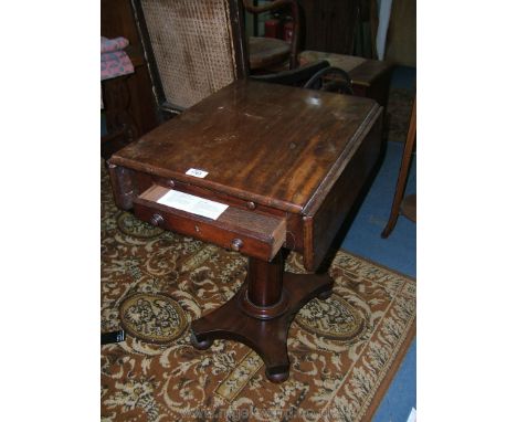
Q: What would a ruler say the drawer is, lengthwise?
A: approx. 0.35 m
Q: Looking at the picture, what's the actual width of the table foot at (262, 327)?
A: approx. 0.46 m
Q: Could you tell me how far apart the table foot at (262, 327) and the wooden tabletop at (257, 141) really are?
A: approx. 0.68 m
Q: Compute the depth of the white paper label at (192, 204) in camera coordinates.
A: approx. 1.56 m
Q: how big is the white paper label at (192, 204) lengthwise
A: approx. 0.15 m
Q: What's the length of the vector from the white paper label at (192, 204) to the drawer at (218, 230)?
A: approx. 0.10 m
